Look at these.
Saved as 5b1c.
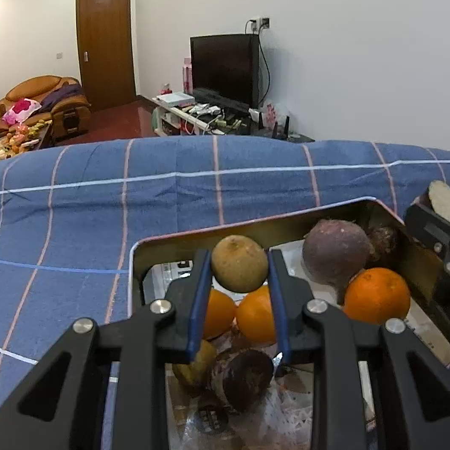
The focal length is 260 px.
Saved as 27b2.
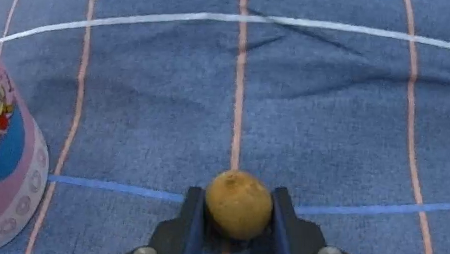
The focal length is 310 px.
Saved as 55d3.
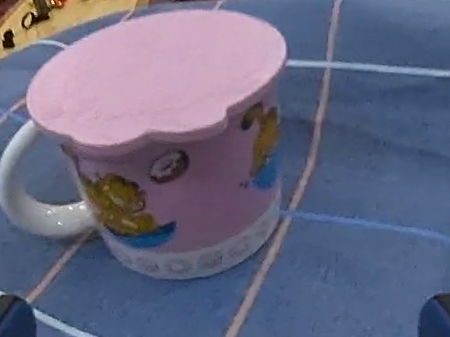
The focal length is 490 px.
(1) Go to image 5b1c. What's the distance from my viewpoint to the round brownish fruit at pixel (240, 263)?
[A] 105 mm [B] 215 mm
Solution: A
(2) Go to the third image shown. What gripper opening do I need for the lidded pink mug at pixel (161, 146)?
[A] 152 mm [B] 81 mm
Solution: B
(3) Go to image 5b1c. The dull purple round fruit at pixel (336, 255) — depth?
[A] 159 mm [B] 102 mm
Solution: A
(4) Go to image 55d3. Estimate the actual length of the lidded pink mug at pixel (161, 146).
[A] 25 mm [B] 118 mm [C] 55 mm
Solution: B
